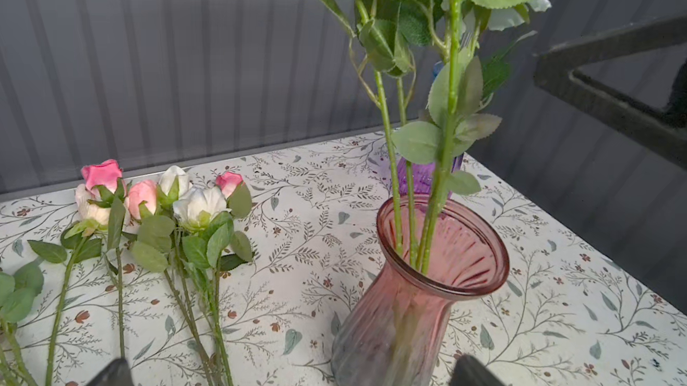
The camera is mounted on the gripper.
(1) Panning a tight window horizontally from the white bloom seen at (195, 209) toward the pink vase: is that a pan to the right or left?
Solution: Right
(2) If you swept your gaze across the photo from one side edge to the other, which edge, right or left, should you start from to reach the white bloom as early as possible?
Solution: Left
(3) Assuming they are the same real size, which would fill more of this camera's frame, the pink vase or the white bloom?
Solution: The pink vase
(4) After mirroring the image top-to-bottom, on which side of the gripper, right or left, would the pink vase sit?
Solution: Right
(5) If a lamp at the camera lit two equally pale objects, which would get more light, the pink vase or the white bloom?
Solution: The pink vase
